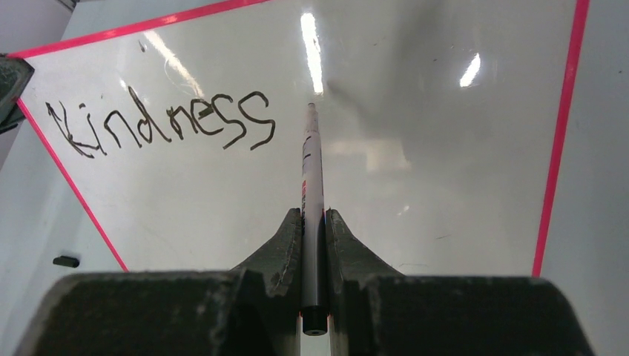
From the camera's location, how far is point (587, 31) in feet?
1.211

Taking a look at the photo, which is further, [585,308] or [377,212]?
[585,308]

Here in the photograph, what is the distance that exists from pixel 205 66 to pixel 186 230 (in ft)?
0.527

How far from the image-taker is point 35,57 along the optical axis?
0.248 m

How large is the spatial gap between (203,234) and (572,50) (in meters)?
0.311

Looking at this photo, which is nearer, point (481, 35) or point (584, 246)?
point (481, 35)

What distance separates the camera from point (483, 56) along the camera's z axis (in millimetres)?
190

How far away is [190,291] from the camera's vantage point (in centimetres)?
3.3

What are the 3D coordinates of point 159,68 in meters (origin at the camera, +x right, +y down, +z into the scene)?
(-0.116, -0.082, 0.233)

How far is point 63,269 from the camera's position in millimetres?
479

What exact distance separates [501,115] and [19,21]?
2.939ft

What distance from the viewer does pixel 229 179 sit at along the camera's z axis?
10.59 inches

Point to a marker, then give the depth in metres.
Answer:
[311,170], 0.161 metres

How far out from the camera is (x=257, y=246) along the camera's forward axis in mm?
300

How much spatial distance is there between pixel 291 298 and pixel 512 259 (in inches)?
9.59

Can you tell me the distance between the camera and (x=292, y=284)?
79mm

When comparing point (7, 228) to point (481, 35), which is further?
point (7, 228)

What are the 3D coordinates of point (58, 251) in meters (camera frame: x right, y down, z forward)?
(-0.404, 0.112, 0.493)
